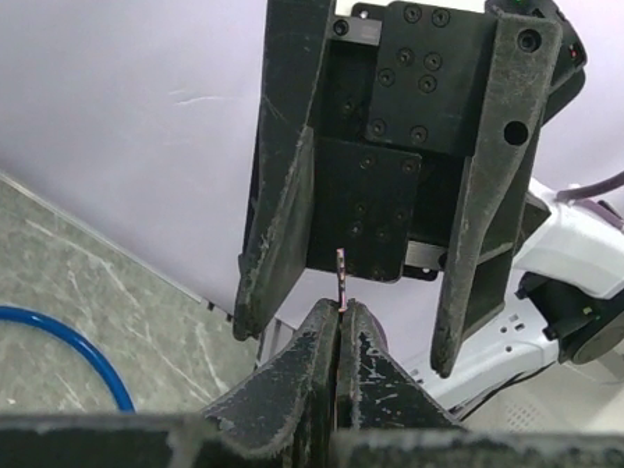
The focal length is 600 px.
Query: Find the depth of the surface at (124,309). No need to be exact.
Result: 69 centimetres
Query: 110 centimetres — is the surface at (95,220) closer than that to the camera?
Result: yes
Query: Work out how far the surface at (112,325) is from the surface at (605,215). No need to be exact.
Result: 50 centimetres
Query: what depth is the surface at (159,197) at
No need to be exact.
Result: 78 centimetres
Query: Could you figure out which of the surface at (21,286) and the surface at (605,215) is farther away?
Result: the surface at (21,286)
Query: The surface at (159,197) to the surface at (95,220), how far? No need to be exact.
Result: 9 centimetres
Query: Give an estimate of the distance between the surface at (21,286) and the surface at (133,339). No need to be exact.
Result: 12 centimetres
Query: What's the range from the camera to the surface at (112,325)? No need to be exact.
Result: 66 centimetres
